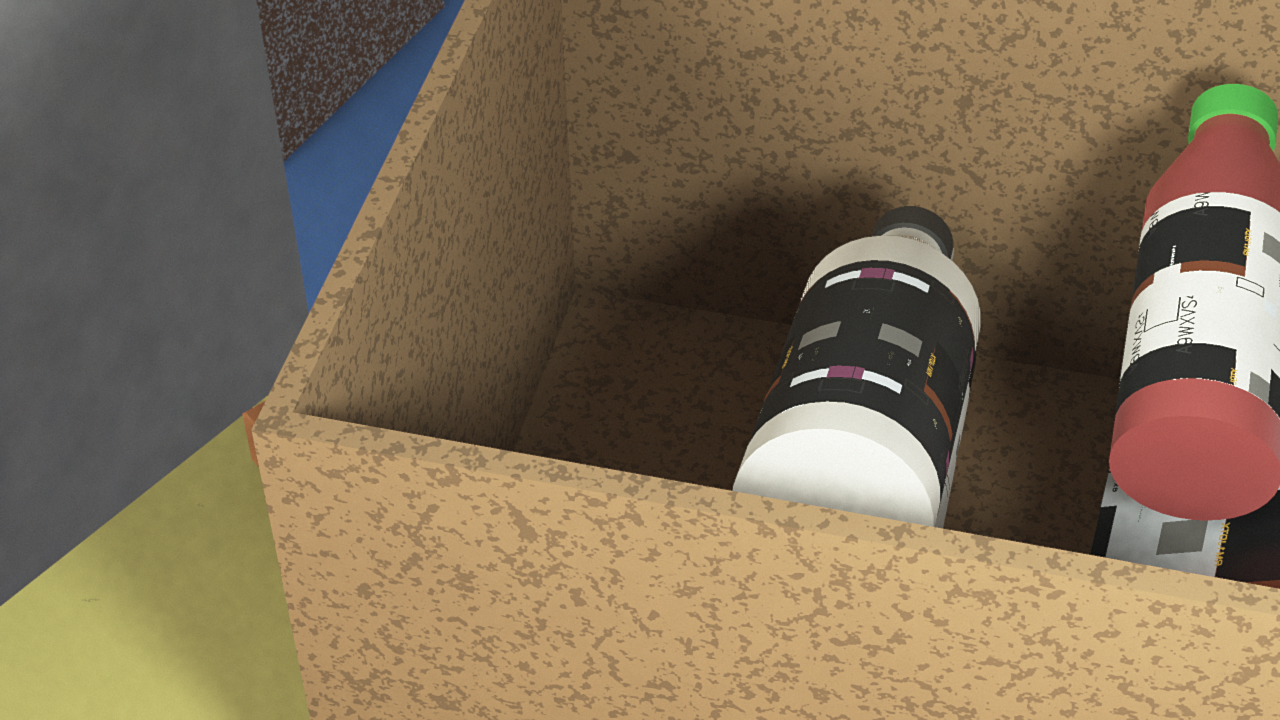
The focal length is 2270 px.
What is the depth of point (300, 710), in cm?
84.8
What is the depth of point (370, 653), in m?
0.714
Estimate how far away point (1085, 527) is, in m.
0.900
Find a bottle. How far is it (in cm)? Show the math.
Location: (871, 377)
Endpoints: (786, 339), (967, 381)
Size in the image = sqrt((967 - 786)**2 + (381 - 339)**2) = 186 px
Physical size ~ 6.0 cm
Distance = focal length * physical size / size in the image = 2270 * 6.0 / 186 = 73.2 cm
